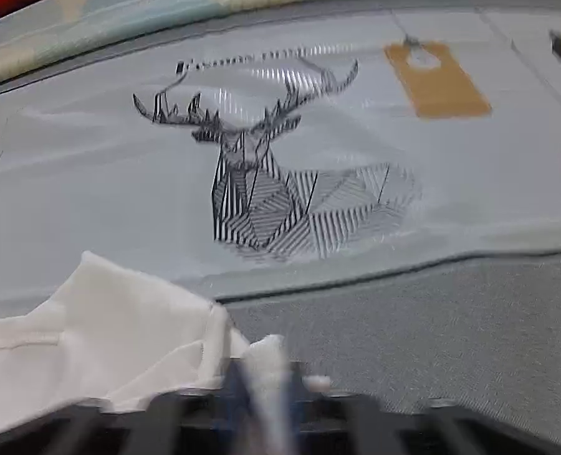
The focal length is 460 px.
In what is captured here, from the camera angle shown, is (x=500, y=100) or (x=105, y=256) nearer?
(x=105, y=256)

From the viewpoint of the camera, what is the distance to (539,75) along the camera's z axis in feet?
1.107

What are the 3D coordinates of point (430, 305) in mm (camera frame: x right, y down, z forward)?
(72, 37, 213)

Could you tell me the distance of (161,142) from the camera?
1.075 ft

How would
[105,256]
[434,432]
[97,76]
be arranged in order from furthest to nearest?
[97,76] > [105,256] > [434,432]

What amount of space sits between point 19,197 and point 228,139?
16.5cm

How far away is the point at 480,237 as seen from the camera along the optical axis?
236mm

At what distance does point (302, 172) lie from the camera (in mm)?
286

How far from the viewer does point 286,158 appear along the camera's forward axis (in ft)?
0.978

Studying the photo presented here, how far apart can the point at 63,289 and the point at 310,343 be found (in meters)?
0.140

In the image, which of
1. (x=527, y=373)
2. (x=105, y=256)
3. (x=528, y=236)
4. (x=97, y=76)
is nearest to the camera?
(x=527, y=373)

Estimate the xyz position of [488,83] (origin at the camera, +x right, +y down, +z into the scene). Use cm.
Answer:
(16.4, -11.6, 33.3)

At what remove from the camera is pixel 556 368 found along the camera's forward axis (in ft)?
0.593

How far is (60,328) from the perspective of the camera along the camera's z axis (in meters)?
0.225

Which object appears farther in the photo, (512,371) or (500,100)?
(500,100)

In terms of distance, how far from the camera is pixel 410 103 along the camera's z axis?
324mm

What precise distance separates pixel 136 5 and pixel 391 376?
522mm

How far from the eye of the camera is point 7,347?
0.221m

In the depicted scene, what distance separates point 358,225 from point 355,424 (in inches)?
6.98

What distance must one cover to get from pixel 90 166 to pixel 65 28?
315mm

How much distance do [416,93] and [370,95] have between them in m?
0.035

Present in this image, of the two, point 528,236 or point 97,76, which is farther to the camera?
point 97,76

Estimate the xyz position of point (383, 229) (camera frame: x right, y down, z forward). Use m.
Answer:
(0.055, 0.001, 0.248)
